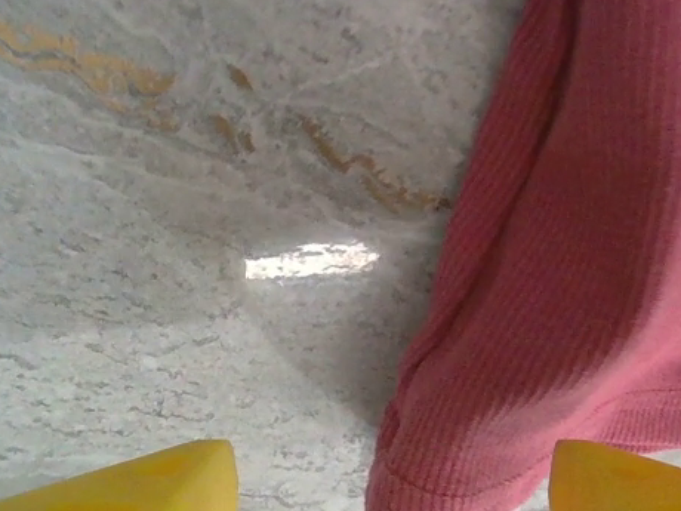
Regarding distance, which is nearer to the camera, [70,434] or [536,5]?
[536,5]

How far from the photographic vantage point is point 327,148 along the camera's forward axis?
4.09 inches

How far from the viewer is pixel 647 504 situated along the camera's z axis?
0.07m

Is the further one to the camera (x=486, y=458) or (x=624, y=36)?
(x=486, y=458)

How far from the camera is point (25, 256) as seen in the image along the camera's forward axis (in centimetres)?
10.7

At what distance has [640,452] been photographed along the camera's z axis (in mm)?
144

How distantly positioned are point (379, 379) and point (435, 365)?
22 mm

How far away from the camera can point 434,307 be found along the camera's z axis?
0.372ft

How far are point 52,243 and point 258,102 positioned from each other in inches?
1.76

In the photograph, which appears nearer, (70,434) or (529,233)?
(529,233)

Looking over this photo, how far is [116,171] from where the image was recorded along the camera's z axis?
102 millimetres

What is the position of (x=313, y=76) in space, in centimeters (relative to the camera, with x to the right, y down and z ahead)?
(-0.4, -3.0, 9.8)

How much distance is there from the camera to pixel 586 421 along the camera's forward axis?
0.13 meters

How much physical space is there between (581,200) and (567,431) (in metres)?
0.05

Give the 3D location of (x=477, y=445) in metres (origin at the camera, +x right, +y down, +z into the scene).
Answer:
(0.025, 0.035, 0.105)

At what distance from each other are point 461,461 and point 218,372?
52 millimetres

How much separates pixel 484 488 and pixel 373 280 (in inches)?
1.80

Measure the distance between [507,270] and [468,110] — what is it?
0.03 metres

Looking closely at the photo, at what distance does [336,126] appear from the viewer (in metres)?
0.10

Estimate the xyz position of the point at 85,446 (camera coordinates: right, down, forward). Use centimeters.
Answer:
(-5.4, 4.1, 12.8)

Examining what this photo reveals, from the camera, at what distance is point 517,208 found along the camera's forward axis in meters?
0.10
